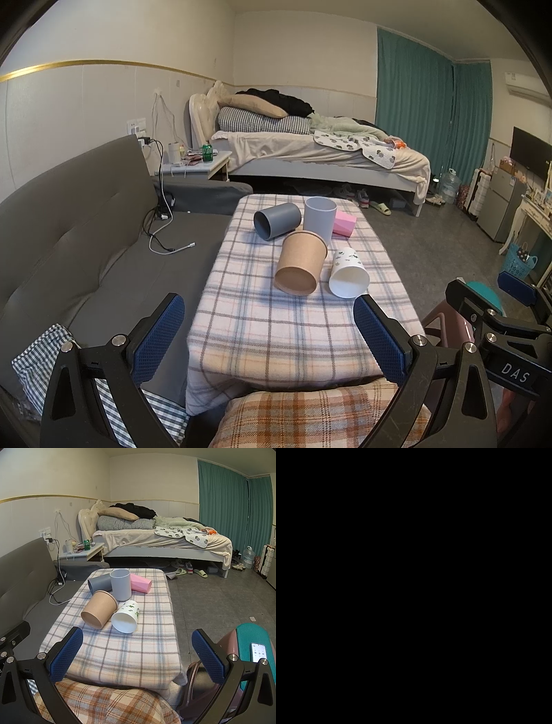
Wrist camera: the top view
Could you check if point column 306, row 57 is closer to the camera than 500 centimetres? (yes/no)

yes

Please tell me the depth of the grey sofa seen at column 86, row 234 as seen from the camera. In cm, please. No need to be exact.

It's roughly 55 centimetres from the lens.

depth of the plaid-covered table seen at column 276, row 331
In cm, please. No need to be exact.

Estimated at 30 centimetres.

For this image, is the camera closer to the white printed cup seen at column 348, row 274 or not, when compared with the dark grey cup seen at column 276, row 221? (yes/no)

yes

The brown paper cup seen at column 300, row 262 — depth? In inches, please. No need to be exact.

That's 13 inches.

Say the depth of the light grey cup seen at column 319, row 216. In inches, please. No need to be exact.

Maybe 17 inches.

